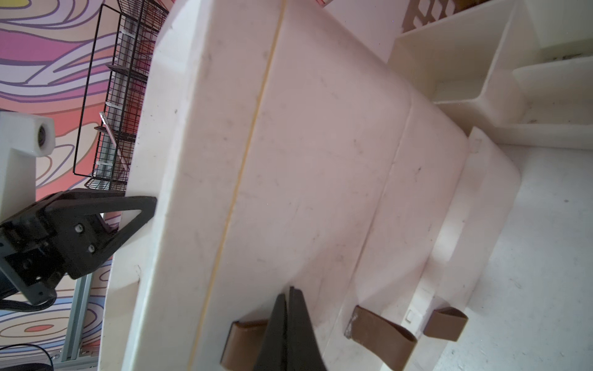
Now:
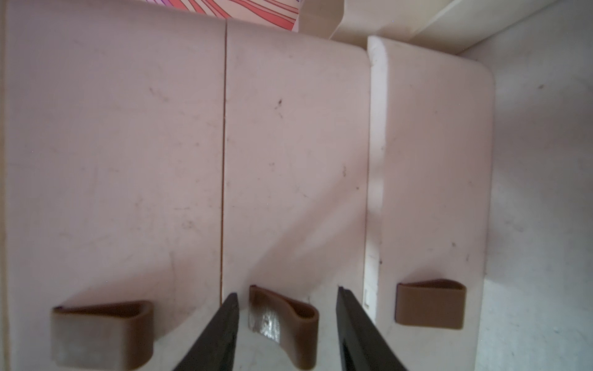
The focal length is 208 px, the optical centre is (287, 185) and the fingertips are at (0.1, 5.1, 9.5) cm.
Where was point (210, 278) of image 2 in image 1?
[338, 300]
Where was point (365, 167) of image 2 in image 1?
[440, 225]
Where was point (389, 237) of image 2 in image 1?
[443, 281]
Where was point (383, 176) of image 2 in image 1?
[457, 240]
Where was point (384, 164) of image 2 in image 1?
[460, 231]
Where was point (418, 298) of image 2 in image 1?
[442, 321]
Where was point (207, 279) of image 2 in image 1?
[336, 300]
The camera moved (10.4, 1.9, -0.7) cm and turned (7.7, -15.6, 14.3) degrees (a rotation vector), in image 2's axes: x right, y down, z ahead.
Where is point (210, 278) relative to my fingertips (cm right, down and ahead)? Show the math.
In image 1: (338, 300)
Lens distortion: small
Corrected for the turn = (338, 300) rotated by (-7.7, 15.6, -14.3) degrees = (452, 331)
Disparity in x = 452 - 210 = 242 px
Pixels from centre = 452 - 287 = 165 px
Depth = (focal length * move right - pixels from centre * move ahead) / disparity = (208 * 10.4 - 165 * (-0.7)) / 242 = (2163.2 - (-115.5)) / 242 = 2278.7 / 242 = 9.4 cm
Right of the camera ~ -3.5 cm
Down from the camera ~ 3.9 cm
From the fingertips = (right, down, depth) - fingertips = (-3.5, 3.9, 9.4) - (0.1, 5.1, 9.5) = (-3.6, -1.2, -0.1) cm
Would the fingertips close on that exact spot? maybe
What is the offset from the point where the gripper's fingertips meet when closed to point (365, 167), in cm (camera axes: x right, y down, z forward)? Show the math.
In image 1: (440, 225)
Lens distortion: small
Corrected for the turn = (440, 225) rotated by (-7.7, 15.6, -14.3) degrees = (571, 210)
Disparity in x = 571 - 365 = 206 px
Pixels from centre = 571 - 287 = 284 px
Depth = (focal length * move right - pixels from centre * move ahead) / disparity = (208 * 10.4 - 284 * (-0.7)) / 206 = (2163.2 - (-198.8)) / 206 = 2362 / 206 = 11.5 cm
Right of the camera = (x - centre x) * depth / focal length = (365 - 287) * 11.5 / 208 = 4.3 cm
Down from the camera = (y - centre y) * depth / focal length = (167 - 185) * 11.5 / 208 = -1.0 cm
From the fingertips = (right, down, depth) - fingertips = (4.3, -1.0, 11.5) - (0.1, 5.1, 9.5) = (4.2, -6.1, 2.0) cm
Would the fingertips close on that exact spot? no
